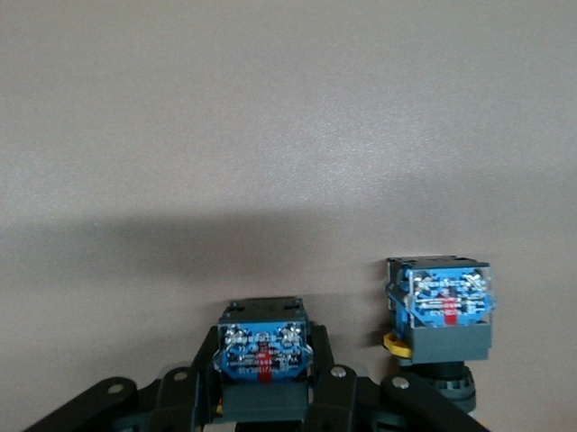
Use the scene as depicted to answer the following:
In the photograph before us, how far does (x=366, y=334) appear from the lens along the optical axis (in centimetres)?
15.9

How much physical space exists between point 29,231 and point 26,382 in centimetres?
6.8

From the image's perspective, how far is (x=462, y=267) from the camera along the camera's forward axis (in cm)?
13.3

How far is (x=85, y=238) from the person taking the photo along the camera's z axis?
15.2 centimetres

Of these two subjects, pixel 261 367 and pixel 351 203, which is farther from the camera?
pixel 351 203

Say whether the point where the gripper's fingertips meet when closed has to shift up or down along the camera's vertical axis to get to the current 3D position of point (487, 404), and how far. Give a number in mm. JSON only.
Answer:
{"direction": "down", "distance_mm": 29}

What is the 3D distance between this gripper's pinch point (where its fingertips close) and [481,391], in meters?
0.104

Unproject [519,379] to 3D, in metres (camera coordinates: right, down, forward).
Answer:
(0.109, 0.077, 0.164)

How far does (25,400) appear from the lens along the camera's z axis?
15.5cm

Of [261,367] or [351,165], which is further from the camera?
[351,165]

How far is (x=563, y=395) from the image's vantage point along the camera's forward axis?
0.166 metres

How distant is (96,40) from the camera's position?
14.8 cm

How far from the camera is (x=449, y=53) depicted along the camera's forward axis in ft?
0.506

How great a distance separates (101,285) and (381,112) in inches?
5.76

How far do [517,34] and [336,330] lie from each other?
0.156 m

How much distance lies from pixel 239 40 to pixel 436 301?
0.135m

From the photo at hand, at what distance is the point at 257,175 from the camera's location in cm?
15.4

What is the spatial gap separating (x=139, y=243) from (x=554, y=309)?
0.194m

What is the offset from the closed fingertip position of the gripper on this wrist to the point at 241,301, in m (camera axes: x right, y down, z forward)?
(-0.010, -0.023, -0.014)

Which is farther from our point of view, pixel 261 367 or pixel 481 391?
pixel 481 391

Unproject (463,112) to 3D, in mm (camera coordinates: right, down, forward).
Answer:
(78, -47, 156)

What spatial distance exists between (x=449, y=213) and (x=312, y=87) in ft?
0.275

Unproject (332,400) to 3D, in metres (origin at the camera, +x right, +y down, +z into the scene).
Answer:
(0.012, 0.051, 0.096)

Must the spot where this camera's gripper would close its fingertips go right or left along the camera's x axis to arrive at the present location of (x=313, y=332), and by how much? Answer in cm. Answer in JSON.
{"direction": "right", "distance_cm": 2.1}

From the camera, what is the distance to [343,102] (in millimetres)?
154
